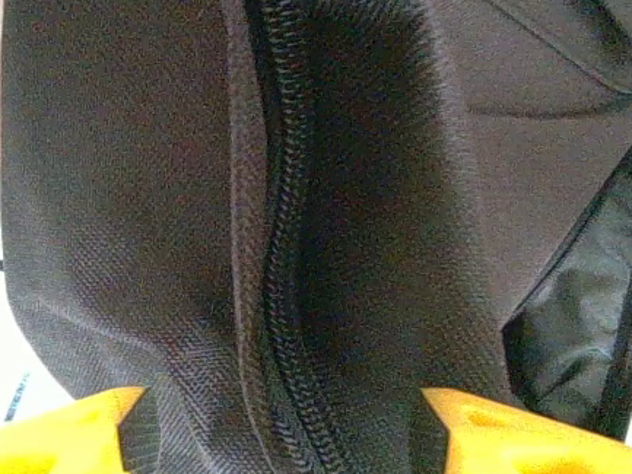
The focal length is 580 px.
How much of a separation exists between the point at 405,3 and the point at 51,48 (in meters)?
0.09

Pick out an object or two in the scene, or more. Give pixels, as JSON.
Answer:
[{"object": "zipper", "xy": [275, 143]}]

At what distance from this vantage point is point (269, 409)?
4.15 inches

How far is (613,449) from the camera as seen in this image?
0.244 feet

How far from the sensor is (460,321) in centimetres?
11.6

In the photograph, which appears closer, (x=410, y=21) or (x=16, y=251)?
(x=410, y=21)

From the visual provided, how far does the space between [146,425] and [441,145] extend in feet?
0.24

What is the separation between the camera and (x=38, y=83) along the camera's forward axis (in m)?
0.14

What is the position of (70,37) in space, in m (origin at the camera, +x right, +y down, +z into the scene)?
(-0.061, -0.050, 0.137)

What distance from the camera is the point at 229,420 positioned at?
4.54 inches

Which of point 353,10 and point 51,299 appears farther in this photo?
point 51,299

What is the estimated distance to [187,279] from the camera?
0.12 m

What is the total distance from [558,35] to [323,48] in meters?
0.18

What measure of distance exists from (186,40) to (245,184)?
0.162 ft

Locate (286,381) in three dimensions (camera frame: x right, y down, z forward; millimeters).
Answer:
(-6, 27, 109)

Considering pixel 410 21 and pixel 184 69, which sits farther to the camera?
pixel 184 69

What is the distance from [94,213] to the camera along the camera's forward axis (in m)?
0.14

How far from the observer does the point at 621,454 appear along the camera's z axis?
0.240 feet
